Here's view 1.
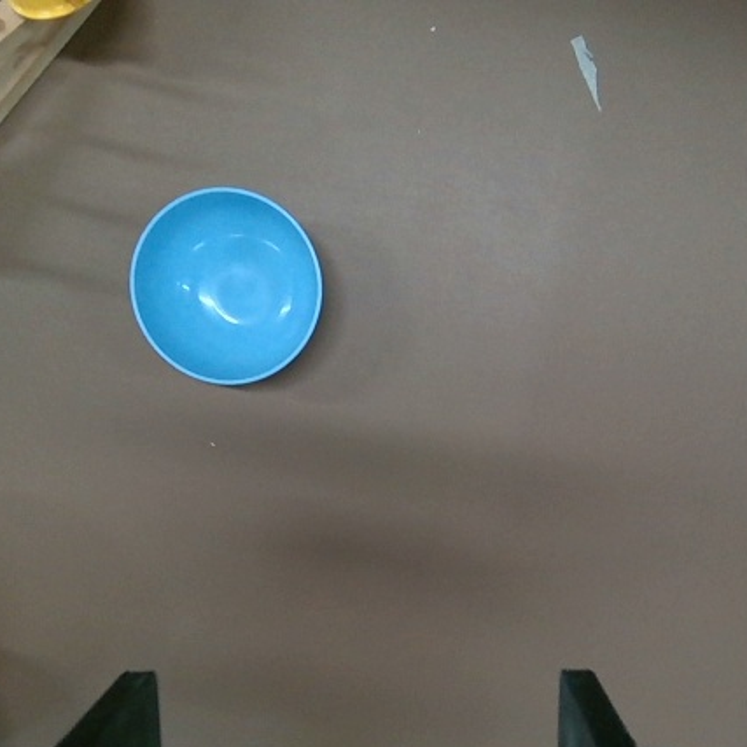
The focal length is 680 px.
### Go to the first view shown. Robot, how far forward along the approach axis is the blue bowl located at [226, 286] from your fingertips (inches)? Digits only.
14.0

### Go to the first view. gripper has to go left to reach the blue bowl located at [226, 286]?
yes

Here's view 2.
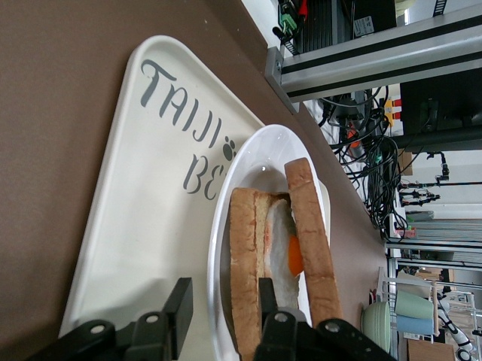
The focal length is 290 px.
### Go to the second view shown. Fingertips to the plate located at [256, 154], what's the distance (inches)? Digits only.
3.9

